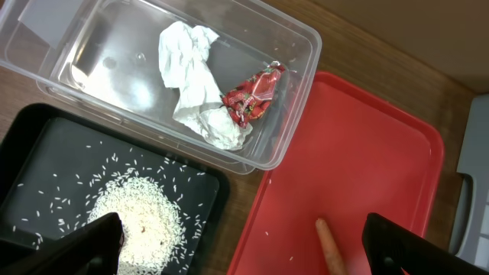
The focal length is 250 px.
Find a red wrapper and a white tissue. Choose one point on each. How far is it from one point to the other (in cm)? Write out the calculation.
Red wrapper: at (252, 99), depth ≈ 35.7 cm
White tissue: at (194, 84), depth ≈ 32.7 cm
Difference in the image plane ≈ 7.9 cm
Depth difference = 35.7 − 32.7 = 3.0 cm
Distance = √(difference in the image plane² + depth difference²) = √(7.9² + 3.0²) = 8.5 cm
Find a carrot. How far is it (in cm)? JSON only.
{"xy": [329, 248], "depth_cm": 36.6}
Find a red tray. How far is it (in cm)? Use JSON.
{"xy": [367, 153], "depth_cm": 42.1}
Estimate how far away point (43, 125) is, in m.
0.322
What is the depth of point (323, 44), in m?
0.426
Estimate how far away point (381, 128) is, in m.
0.431
